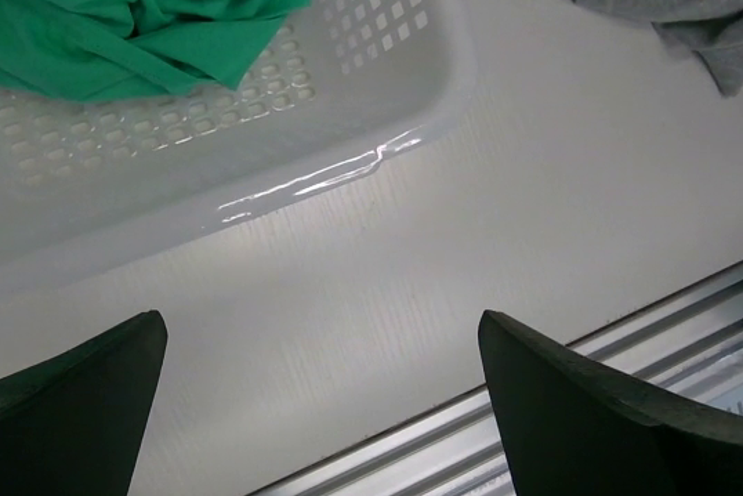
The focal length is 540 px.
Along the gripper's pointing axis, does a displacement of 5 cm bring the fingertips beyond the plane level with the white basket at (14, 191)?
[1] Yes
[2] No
2
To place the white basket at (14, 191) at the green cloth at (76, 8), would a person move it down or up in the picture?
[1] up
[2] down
1
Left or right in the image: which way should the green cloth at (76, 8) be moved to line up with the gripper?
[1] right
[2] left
1
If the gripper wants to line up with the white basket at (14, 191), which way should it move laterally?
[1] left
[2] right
1
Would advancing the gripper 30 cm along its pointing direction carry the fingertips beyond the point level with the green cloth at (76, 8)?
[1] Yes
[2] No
1
